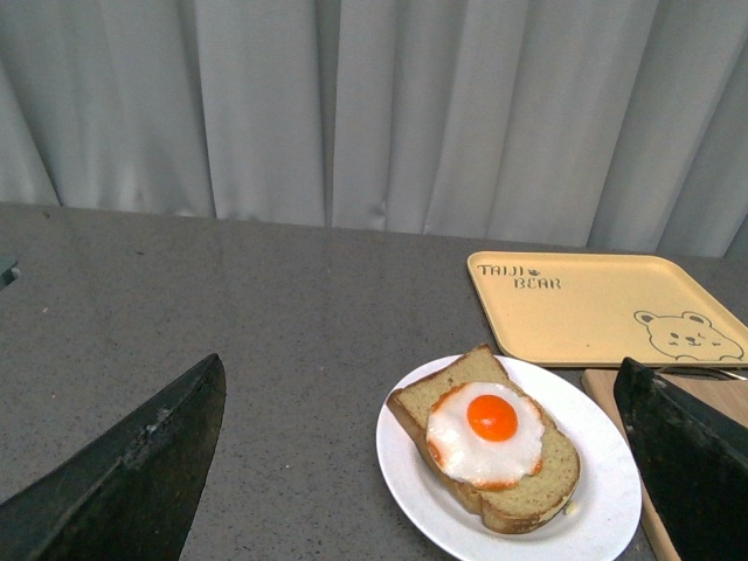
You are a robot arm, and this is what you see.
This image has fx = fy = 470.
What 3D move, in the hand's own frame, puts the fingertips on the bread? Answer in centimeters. right 9.2cm, down 22.8cm, forward 12.3cm
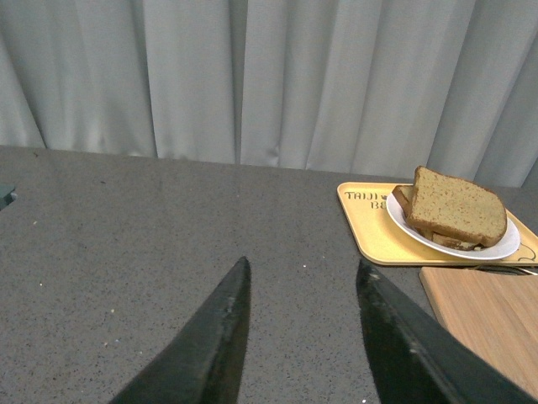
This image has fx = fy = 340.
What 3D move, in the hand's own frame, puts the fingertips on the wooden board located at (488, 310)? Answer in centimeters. right 26.3cm, down 25.1cm, forward 21.3cm
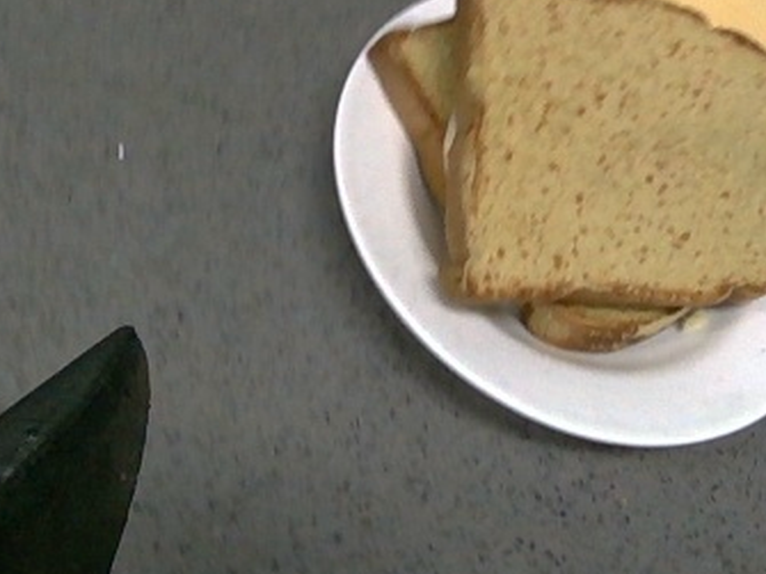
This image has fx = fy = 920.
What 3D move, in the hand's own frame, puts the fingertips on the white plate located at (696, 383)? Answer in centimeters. right 7.9cm, down 14.3cm, forward 16.0cm
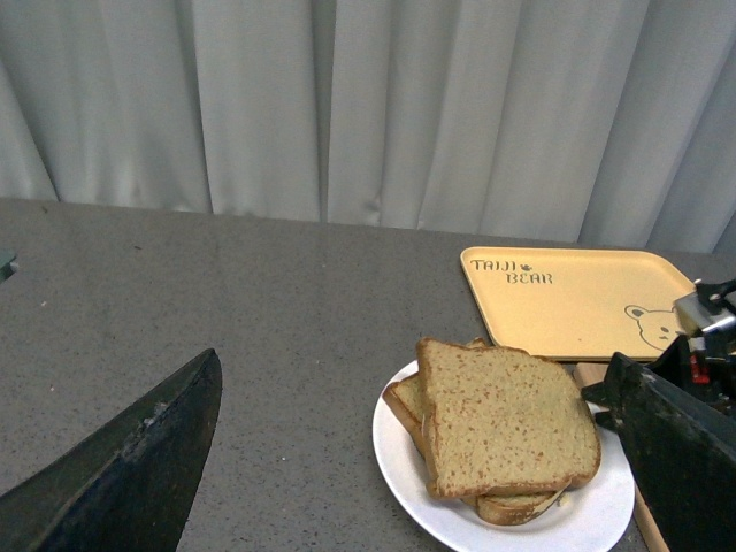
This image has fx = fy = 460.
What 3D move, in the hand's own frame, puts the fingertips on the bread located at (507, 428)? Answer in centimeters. right 9.4cm, down 19.5cm, forward 16.0cm
